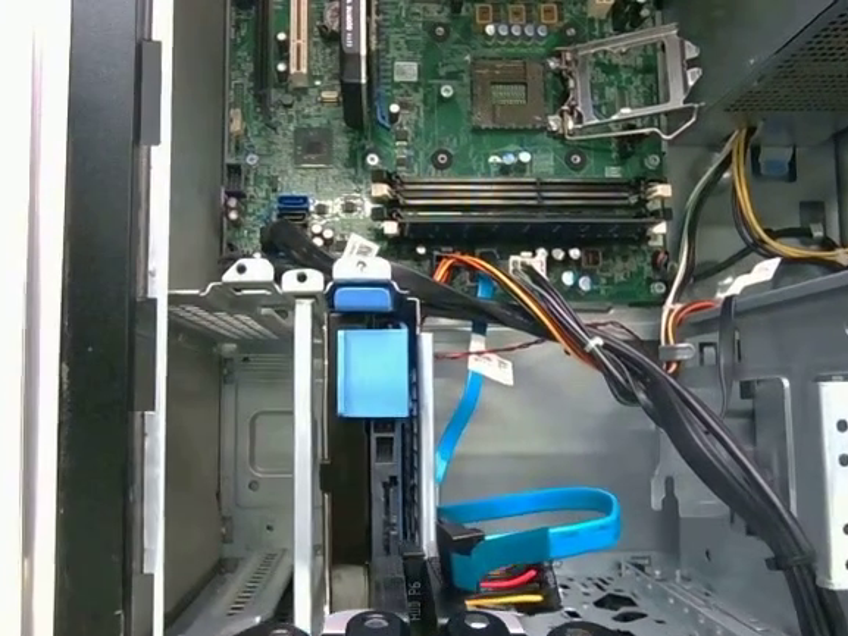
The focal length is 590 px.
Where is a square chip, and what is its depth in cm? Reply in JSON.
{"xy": [312, 140], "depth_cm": 32.3}
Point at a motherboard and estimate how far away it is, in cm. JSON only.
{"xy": [403, 125], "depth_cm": 32.5}
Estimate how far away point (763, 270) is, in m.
0.247
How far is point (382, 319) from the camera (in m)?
0.181
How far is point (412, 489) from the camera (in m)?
0.182
